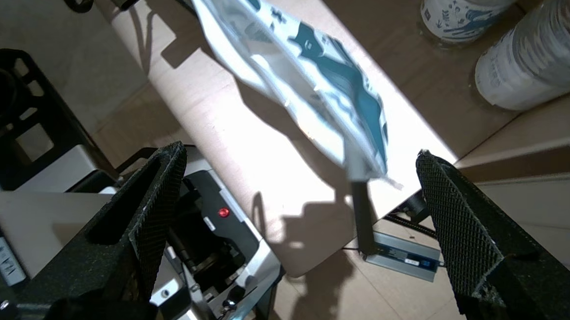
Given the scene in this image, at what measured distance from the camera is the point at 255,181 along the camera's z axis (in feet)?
1.15

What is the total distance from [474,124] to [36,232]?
45.0 centimetres

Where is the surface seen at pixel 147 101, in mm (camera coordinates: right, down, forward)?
(-546, -234, 1251)

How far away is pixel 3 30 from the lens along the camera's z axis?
55.40 inches

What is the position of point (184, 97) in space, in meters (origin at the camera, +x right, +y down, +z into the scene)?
(-0.117, -0.073, 0.368)

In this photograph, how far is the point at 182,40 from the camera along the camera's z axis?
37.3 centimetres

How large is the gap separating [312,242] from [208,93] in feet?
0.67

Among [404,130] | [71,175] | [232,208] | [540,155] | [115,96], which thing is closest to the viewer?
[540,155]

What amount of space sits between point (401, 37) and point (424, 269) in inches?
35.91

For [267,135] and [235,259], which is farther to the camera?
[235,259]

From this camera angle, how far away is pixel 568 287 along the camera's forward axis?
66 mm

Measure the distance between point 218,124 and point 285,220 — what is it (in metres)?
0.13

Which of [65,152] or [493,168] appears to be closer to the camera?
[493,168]

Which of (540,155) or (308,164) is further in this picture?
(308,164)

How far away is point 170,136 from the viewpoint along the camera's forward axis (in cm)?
121.9

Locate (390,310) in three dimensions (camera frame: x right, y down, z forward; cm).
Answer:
(36.8, 52.6, 110.4)

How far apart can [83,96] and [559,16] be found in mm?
1497

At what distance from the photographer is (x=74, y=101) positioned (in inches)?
51.32

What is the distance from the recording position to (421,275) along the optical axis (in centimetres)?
104.0

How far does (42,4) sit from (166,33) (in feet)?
4.89

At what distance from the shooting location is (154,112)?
1.24m

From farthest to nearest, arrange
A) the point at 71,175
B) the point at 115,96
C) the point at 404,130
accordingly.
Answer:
the point at 115,96 > the point at 71,175 > the point at 404,130

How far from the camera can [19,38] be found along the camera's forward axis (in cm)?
138.8
